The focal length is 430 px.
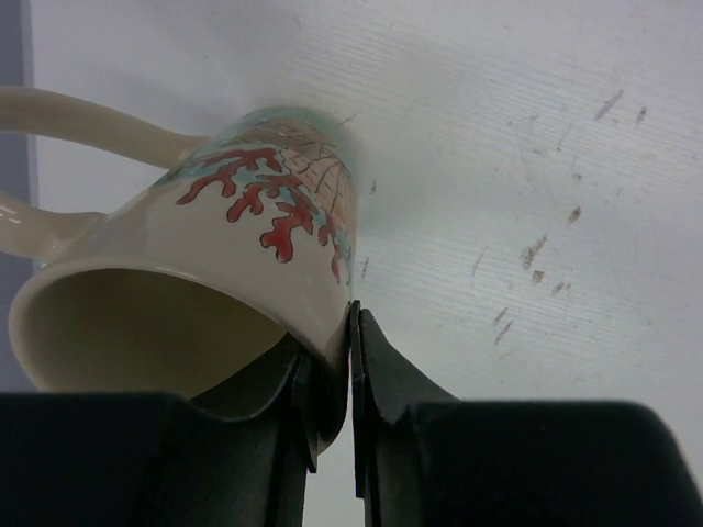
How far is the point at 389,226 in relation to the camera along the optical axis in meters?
0.241

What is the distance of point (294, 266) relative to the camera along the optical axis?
120 mm

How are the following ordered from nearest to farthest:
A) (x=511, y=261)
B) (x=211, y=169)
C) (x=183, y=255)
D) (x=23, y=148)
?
(x=183, y=255)
(x=211, y=169)
(x=511, y=261)
(x=23, y=148)

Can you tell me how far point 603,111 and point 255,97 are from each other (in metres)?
0.174

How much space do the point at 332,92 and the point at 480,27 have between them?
0.077m

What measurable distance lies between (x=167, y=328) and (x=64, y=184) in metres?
0.172

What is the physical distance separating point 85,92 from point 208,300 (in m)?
0.165

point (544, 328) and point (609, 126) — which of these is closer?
point (609, 126)

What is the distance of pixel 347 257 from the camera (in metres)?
0.155

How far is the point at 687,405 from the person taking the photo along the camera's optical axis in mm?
253

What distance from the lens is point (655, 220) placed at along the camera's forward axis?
0.712 ft

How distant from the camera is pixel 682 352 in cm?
24.1

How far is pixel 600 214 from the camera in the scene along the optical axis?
0.220 m

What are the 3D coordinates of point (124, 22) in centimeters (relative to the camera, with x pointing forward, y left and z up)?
(22.3, 12.3, 12.9)

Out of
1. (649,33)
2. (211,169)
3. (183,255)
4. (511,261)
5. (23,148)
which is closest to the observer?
(183,255)

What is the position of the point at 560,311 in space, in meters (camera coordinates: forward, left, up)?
(0.244, -0.116, -0.025)

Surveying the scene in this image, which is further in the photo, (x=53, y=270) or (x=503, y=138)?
(x=503, y=138)

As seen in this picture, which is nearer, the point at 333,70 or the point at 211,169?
the point at 211,169

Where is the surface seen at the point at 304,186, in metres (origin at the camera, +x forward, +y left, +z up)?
(0.149, 0.019, 0.028)

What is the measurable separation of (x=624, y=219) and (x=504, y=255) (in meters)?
0.062

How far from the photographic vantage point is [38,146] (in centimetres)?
25.9

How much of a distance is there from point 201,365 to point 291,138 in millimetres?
98

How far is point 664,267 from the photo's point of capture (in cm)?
22.5
